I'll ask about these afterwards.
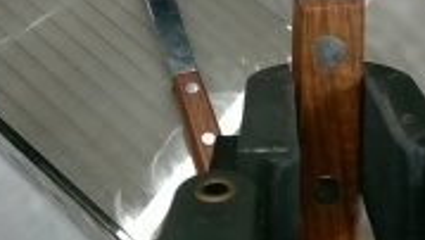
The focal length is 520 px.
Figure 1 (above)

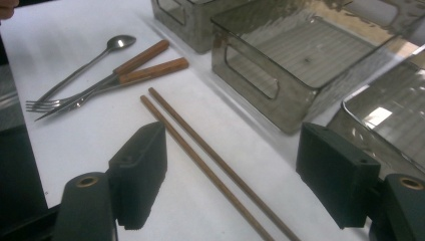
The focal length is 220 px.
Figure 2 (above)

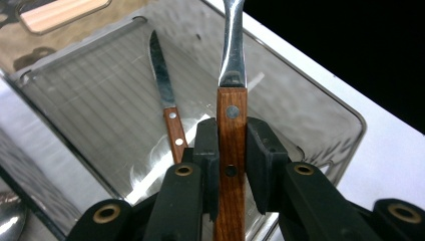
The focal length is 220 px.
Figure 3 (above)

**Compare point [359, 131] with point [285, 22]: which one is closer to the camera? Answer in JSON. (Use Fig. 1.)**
{"answer": "point [359, 131]"}

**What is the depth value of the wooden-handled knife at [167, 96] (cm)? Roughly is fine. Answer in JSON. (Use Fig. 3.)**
{"answer_cm": 22}

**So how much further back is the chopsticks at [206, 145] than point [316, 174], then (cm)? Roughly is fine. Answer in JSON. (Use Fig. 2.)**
{"answer_cm": 15}

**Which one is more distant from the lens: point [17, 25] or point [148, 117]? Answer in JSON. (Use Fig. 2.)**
{"answer": "point [17, 25]"}

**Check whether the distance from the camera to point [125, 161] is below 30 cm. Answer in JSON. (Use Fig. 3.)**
{"answer": true}

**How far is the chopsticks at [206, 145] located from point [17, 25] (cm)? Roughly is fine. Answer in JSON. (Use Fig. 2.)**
{"answer_cm": 40}

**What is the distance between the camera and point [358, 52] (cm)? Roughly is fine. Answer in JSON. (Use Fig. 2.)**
{"answer_cm": 34}

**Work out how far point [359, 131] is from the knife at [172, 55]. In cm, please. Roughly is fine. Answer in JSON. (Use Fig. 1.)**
{"answer_cm": 18}

